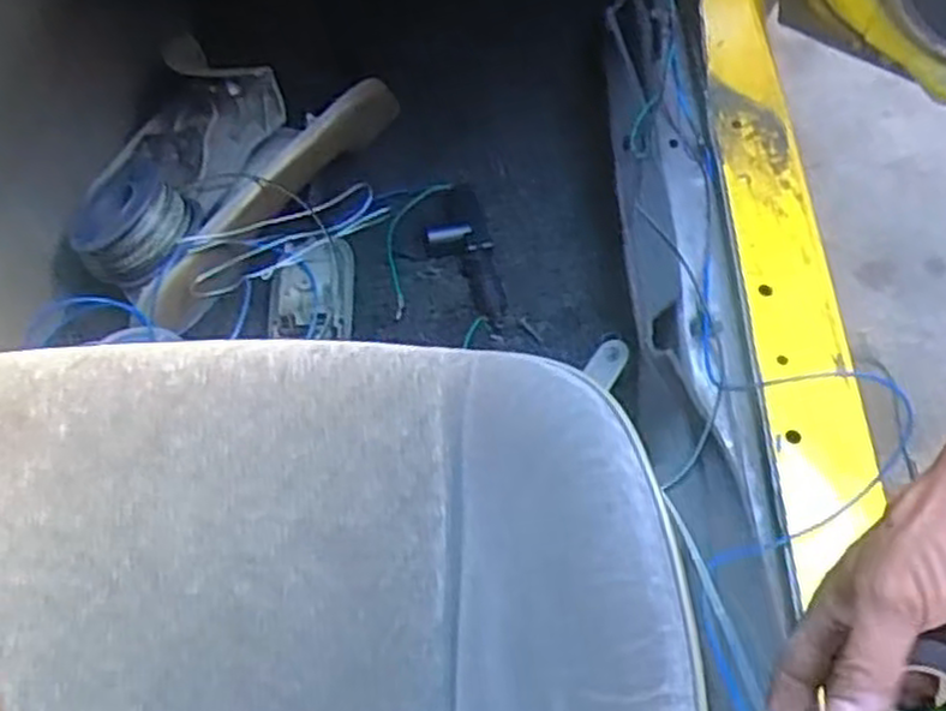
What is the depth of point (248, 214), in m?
0.791
